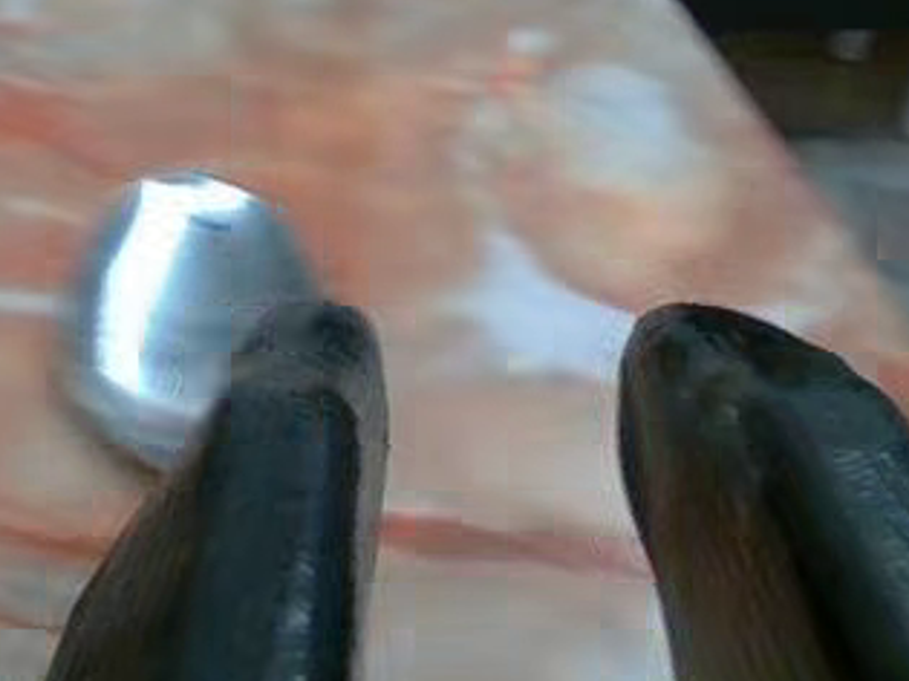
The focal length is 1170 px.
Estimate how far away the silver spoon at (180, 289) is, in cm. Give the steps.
Physical span: about 4.5 cm
Endpoints: (79, 408), (258, 200)
Span in pixels = sqrt((258 - 79)^2 + (408 - 200)^2) = 274 px
Depth = focal length * physical span / span in pixels = 1170 * 4.5 / 274 = 19.2 cm
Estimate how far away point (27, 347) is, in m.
0.20
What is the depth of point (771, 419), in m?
0.07
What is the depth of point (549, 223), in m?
0.23
